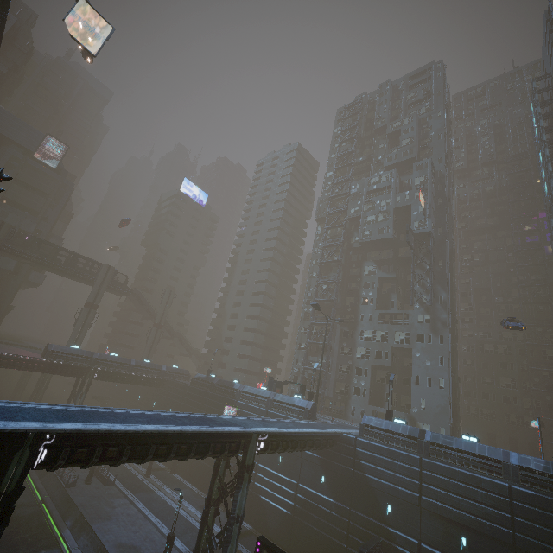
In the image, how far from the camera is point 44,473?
34.4m

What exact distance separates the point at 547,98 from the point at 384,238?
41065 mm

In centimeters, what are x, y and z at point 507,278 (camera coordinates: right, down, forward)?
(4861, 45, 5816)

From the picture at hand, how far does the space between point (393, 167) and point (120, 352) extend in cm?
7513

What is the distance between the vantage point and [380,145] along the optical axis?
6153 centimetres

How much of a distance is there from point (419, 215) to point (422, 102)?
106 ft

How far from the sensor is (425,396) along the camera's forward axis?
37.9 m

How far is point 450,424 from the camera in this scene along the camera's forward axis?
3609 centimetres

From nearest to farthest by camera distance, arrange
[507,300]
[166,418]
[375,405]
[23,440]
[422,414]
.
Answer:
[23,440]
[166,418]
[422,414]
[375,405]
[507,300]

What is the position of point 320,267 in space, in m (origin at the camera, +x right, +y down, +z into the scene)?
(8.89, -1.81, 55.22)

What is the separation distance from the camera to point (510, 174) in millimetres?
64875

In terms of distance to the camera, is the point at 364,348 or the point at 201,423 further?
the point at 364,348

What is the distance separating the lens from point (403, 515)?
77.5ft

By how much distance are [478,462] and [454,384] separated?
70.4ft

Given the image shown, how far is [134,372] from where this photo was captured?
46906mm

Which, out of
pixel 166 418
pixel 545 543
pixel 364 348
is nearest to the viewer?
pixel 166 418

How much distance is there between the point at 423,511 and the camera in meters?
23.0

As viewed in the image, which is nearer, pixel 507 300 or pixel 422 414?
pixel 422 414

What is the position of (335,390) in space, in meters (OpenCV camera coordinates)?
(9.81, 18.97, 45.81)

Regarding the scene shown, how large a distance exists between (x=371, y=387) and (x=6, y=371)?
93.4 metres

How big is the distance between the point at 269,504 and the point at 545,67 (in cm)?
8260

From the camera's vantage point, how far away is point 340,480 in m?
27.6

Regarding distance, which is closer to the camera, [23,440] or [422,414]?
[23,440]
